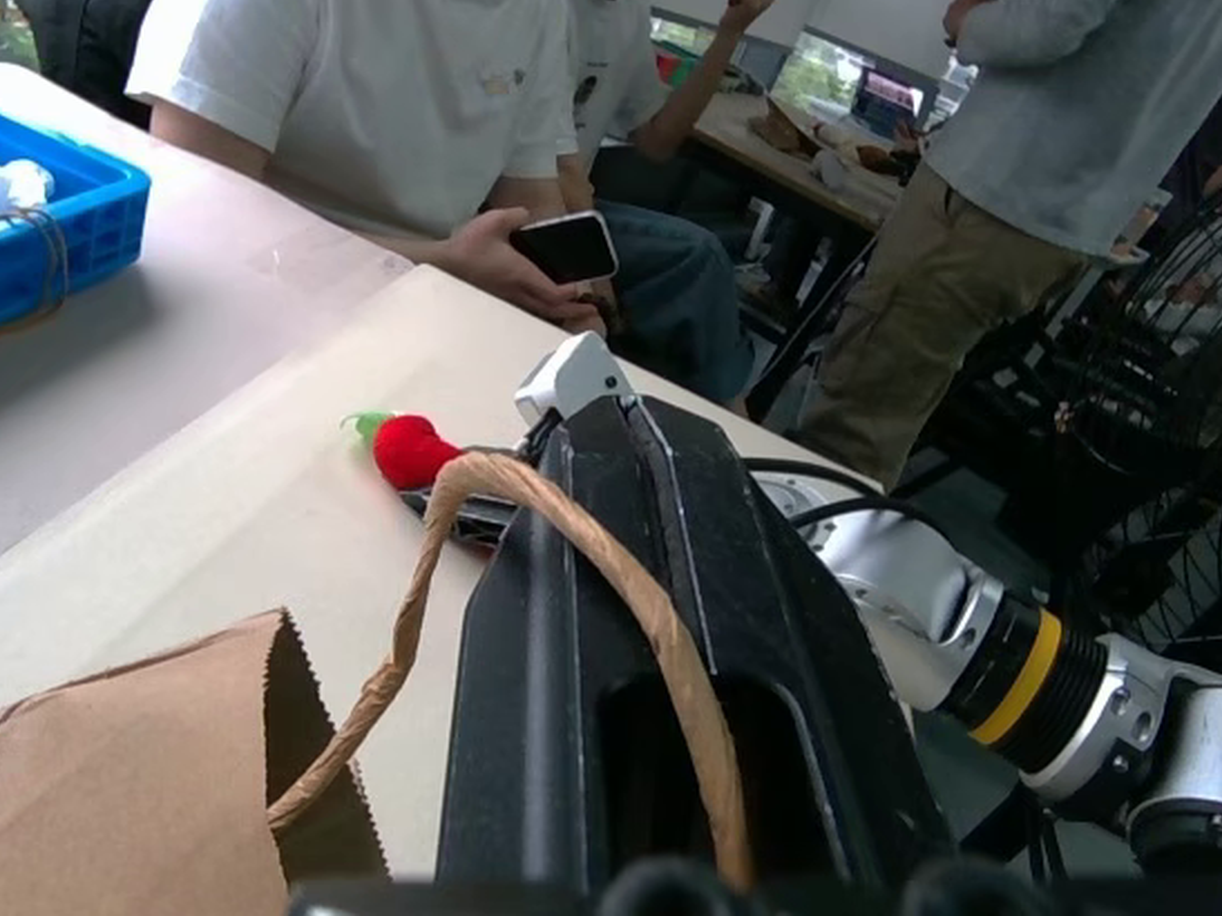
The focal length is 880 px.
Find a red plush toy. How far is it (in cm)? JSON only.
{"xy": [409, 452], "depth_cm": 44.7}
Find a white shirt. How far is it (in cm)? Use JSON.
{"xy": [320, 27], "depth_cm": 74.9}
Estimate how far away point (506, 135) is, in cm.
92.8
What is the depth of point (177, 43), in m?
0.727
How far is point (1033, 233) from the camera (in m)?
1.206
